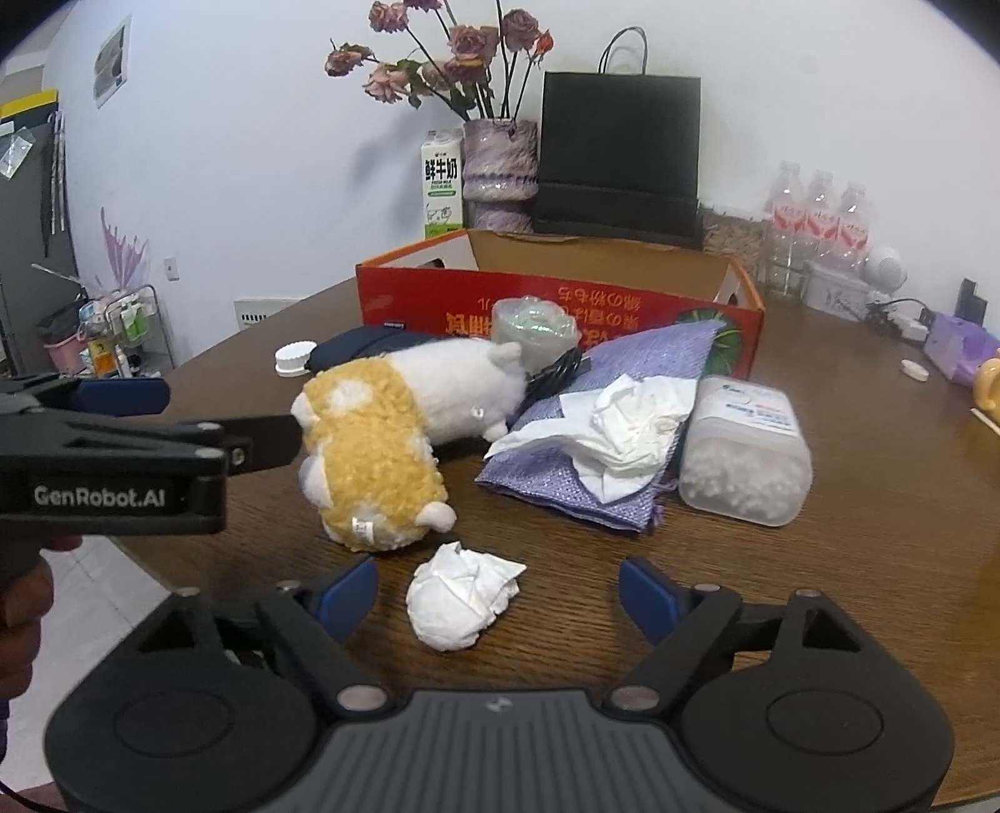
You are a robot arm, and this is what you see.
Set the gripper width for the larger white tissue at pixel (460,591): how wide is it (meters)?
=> 0.035 m or so.
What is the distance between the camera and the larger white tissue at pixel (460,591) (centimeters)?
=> Roughly 16.0 cm from the viewpoint.
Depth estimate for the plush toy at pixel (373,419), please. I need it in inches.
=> It's 7.7 in away.
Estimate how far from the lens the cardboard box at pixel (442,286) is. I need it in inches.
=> The depth is 14.0 in.
